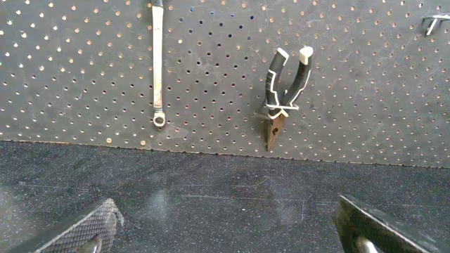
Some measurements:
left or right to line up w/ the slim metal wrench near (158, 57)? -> left
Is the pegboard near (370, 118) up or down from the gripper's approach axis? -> down
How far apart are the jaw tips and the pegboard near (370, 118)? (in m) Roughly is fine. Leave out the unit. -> 0.36
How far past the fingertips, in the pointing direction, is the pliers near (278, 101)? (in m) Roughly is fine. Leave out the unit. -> 0.25
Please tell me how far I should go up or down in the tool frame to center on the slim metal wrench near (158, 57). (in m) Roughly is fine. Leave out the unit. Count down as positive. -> -0.02
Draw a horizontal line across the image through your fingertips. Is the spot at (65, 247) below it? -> yes
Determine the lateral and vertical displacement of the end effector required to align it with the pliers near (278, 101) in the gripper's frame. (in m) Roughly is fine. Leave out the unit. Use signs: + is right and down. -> 0.07, 0.04
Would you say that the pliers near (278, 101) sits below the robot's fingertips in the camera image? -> no
